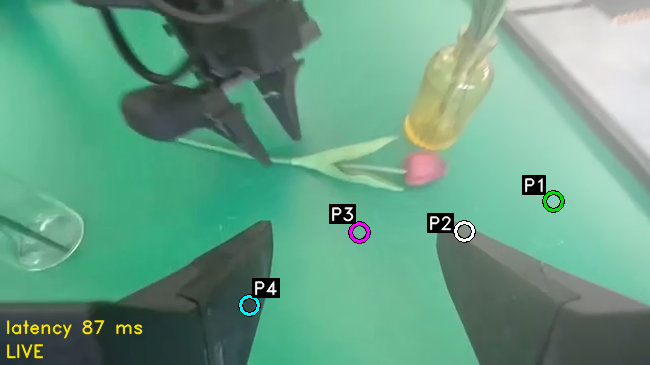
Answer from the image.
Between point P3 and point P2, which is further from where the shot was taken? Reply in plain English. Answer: point P3
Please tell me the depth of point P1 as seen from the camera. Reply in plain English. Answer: Somewhere near 0.352 m.
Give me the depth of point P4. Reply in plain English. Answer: Roughly 0.080 m from the viewpoint.
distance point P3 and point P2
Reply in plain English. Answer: Best guess: 0.230 m.
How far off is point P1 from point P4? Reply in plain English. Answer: About 0.383 m, straight-line.
